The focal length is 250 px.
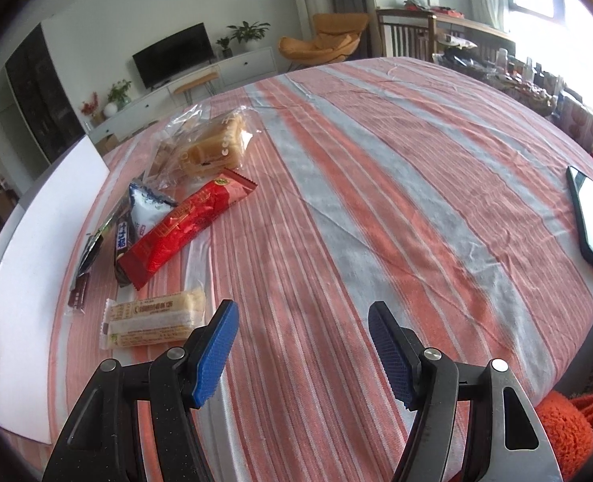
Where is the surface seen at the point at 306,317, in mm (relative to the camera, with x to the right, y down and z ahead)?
(6, 44, 138)

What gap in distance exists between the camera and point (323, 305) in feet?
0.460

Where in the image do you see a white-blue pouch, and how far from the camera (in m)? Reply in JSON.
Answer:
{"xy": [148, 208], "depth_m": 0.204}

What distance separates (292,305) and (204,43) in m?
2.929

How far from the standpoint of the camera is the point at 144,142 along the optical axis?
42.0cm

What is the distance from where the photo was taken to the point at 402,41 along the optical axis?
143.0 cm

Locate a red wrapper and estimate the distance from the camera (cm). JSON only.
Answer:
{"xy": [188, 226], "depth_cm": 18.5}

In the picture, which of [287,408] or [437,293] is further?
[437,293]

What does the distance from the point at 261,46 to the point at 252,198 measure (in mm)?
2768

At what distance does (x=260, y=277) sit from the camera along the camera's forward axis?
16.1 cm

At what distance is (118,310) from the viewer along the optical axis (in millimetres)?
147

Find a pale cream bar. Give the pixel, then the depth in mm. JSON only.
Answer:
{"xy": [154, 318], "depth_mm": 137}

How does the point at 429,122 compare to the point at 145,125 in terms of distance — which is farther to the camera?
the point at 145,125

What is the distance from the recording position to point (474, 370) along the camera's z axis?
62 millimetres

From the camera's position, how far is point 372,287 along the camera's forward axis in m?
0.140

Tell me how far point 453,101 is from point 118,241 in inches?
19.36

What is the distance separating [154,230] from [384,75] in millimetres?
494

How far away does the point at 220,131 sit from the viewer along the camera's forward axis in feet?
0.744

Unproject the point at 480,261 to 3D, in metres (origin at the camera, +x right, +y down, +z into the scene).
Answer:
(0.123, 0.014, 0.131)
